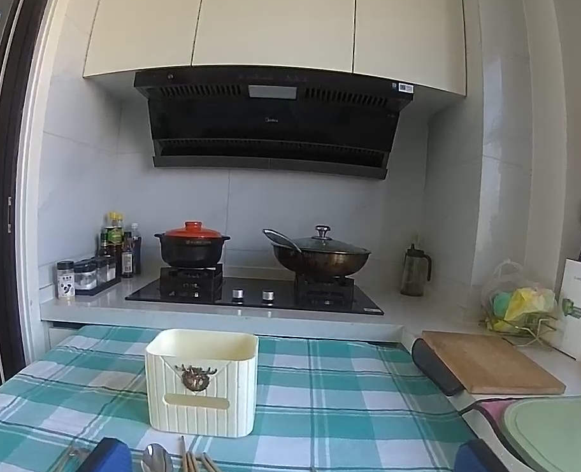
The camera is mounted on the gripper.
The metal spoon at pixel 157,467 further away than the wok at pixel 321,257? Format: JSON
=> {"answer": false}
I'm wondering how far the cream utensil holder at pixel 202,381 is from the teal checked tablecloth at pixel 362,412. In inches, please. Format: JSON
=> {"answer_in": 11.4}
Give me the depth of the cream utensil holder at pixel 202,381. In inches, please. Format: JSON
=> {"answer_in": 19.8}
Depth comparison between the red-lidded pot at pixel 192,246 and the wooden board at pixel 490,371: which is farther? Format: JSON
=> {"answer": "red-lidded pot"}
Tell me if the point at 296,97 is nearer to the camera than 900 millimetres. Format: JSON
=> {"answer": false}
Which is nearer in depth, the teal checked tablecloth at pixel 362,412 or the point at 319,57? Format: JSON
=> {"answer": "teal checked tablecloth at pixel 362,412"}
